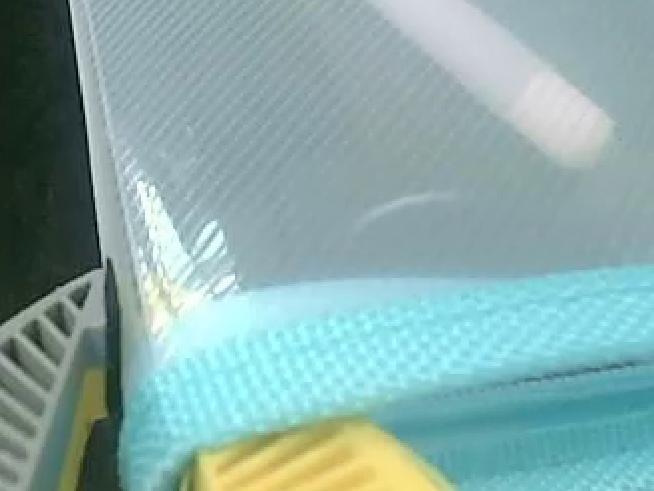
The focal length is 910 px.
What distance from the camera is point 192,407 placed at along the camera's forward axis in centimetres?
10.1

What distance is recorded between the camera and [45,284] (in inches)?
9.87

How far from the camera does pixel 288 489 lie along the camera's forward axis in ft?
0.317

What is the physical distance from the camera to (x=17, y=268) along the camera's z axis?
0.820 ft

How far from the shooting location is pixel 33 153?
0.253 m

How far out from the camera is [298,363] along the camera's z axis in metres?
0.104

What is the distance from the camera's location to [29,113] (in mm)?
253

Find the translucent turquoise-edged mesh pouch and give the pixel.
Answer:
(397, 119)
